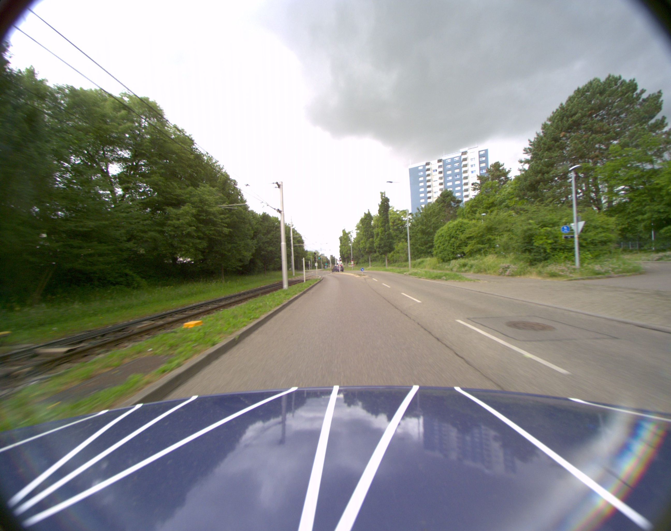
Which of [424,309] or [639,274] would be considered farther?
[639,274]

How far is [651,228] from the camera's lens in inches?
825

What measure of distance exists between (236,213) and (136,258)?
9427mm

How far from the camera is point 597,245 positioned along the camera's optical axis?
45.1ft

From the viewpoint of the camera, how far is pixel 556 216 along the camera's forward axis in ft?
48.3

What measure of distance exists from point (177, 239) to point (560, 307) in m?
23.7

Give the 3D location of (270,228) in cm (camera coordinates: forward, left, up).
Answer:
(3635, 1019, 612)

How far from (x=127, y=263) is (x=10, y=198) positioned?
13736 mm

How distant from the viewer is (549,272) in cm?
1361

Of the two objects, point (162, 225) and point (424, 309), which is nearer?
point (424, 309)

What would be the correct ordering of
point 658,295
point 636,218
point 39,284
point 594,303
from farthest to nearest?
point 636,218 > point 39,284 > point 658,295 > point 594,303

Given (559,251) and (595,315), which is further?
(559,251)

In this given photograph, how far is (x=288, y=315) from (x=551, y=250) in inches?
643

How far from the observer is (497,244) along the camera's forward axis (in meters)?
21.4

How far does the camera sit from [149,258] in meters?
19.1

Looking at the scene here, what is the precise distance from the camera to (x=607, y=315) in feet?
20.1

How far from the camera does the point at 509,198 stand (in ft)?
127

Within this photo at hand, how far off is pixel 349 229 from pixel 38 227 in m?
52.9

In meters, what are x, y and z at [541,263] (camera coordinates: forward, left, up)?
(15.19, -13.21, 0.33)

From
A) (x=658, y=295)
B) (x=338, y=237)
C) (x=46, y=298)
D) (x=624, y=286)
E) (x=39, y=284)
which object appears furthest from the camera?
(x=338, y=237)

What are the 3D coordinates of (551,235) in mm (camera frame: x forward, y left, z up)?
(14607, -13303, 2033)

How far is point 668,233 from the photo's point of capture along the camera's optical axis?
1856 cm

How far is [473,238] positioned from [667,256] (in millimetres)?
12985
